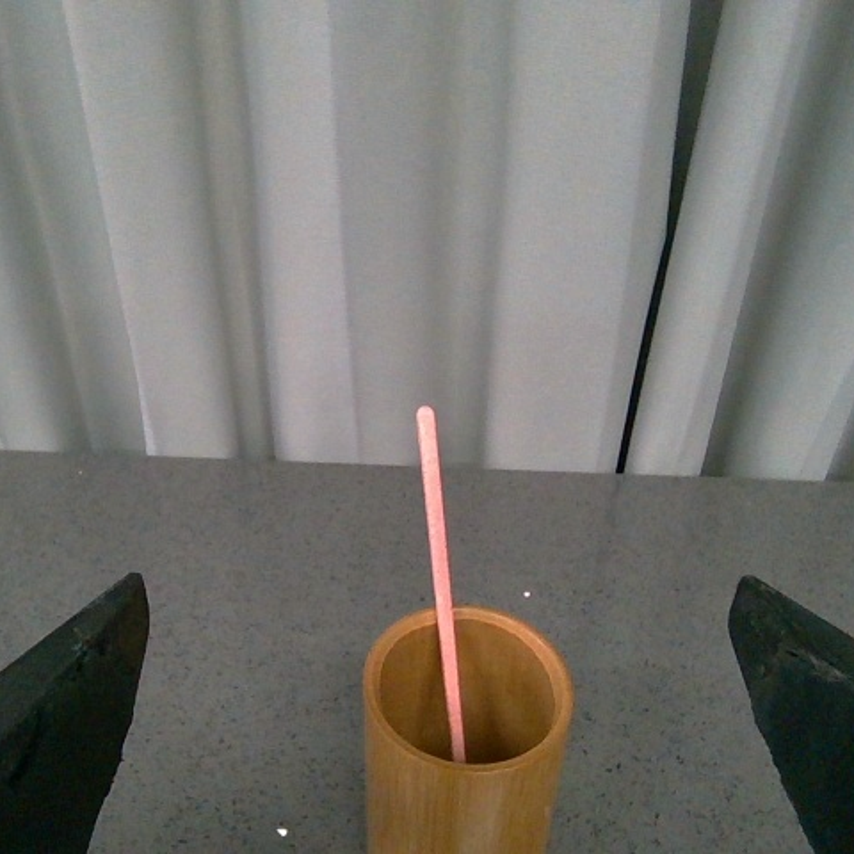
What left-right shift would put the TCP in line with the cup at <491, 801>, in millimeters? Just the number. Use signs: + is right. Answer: 37
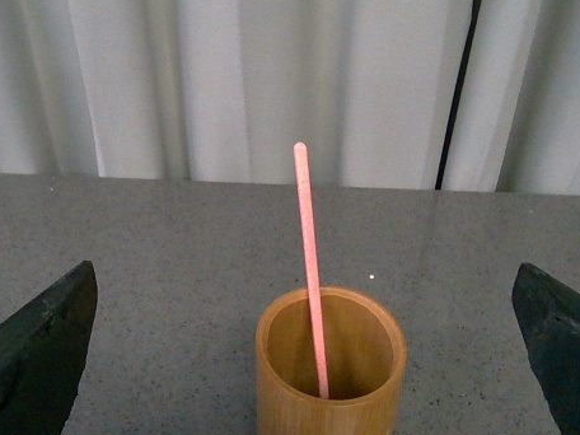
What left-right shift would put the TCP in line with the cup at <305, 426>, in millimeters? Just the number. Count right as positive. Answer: 18
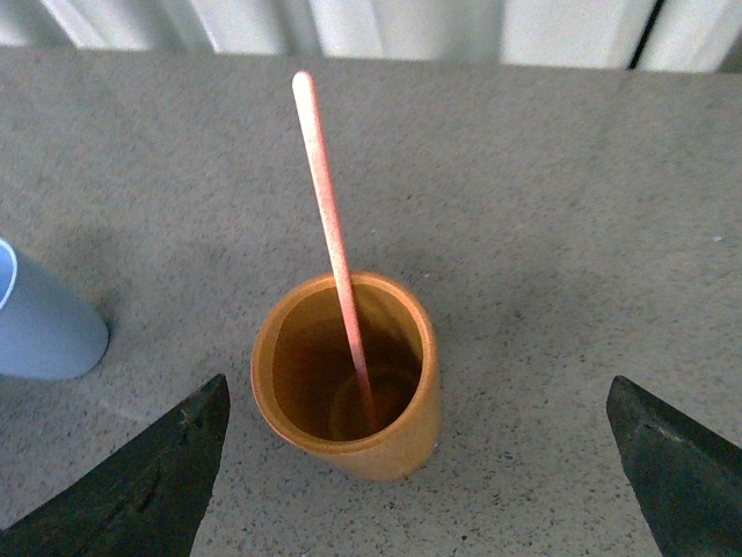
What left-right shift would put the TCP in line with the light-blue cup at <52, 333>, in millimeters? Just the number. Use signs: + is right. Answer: -222
